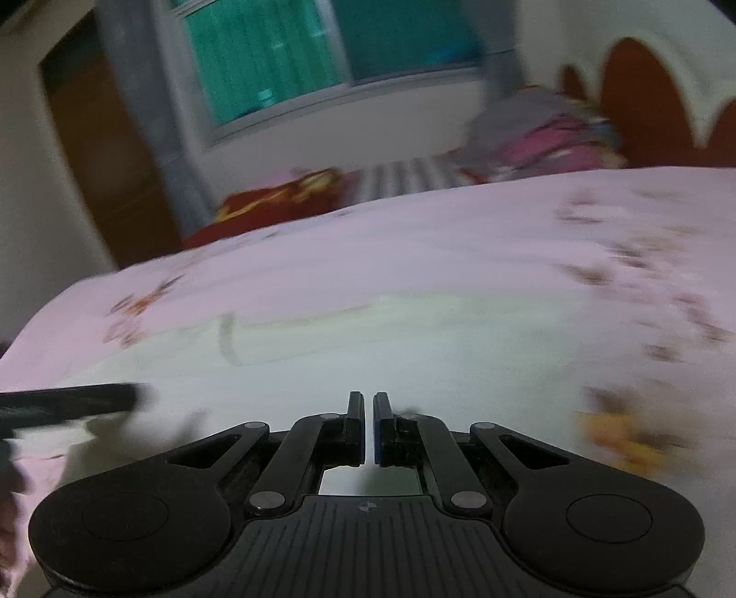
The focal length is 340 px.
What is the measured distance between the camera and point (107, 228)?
1892mm

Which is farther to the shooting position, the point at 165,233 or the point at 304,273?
the point at 165,233

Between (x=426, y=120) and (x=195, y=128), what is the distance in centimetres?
131.2

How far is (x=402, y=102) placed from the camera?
1509 mm

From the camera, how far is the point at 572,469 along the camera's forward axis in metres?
0.060

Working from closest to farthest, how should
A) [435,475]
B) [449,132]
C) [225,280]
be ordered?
1. [435,475]
2. [225,280]
3. [449,132]

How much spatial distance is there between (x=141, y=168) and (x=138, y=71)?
2.166 feet

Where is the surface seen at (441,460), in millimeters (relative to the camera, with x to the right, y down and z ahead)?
(16, 32, 72)

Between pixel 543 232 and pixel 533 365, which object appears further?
pixel 543 232

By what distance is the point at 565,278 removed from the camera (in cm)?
24.0

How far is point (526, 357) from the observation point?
0.634 ft

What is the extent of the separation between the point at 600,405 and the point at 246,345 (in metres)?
0.258

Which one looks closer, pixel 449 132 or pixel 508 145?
pixel 508 145

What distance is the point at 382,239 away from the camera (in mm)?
355

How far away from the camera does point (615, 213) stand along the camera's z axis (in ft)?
0.978

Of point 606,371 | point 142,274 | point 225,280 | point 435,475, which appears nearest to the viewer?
point 435,475

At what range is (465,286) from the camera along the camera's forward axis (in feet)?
0.863

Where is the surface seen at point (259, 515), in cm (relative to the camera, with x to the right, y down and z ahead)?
(-2.0, 3.6, 5.3)

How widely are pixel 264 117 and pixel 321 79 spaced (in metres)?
0.374

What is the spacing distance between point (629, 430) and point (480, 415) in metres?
0.088

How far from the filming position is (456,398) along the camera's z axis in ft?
0.605

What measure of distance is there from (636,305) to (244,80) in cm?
205.4

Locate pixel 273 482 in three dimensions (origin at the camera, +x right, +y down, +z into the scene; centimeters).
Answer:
(-2.0, 3.3, 6.2)
